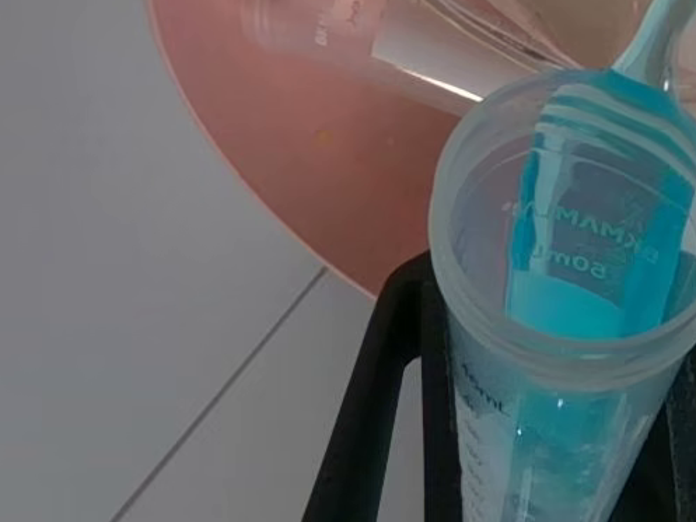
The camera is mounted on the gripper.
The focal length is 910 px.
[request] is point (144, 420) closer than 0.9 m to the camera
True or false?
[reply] true
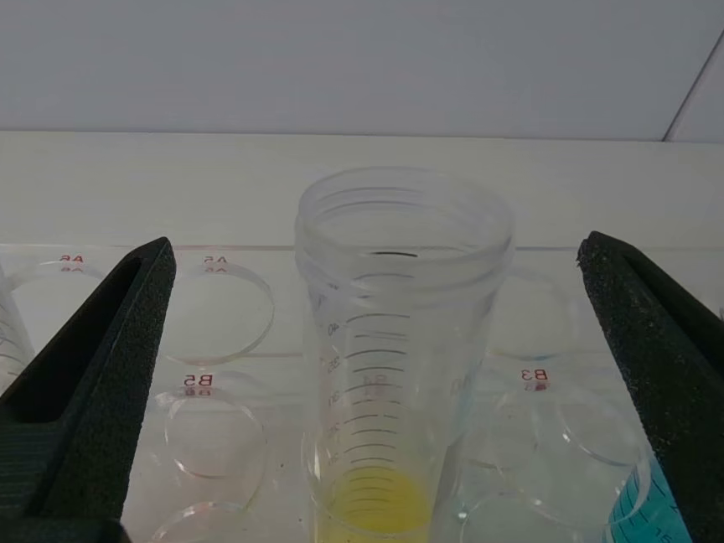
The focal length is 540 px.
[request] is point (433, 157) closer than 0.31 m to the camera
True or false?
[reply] false
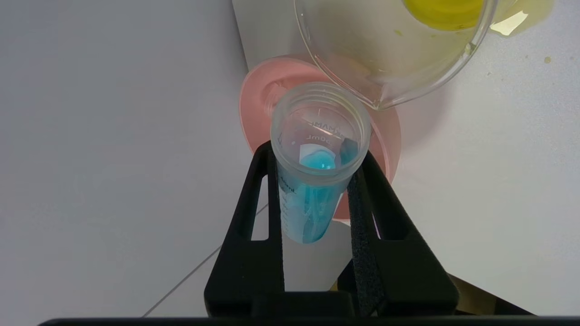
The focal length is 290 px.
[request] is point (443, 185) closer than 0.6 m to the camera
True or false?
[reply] true
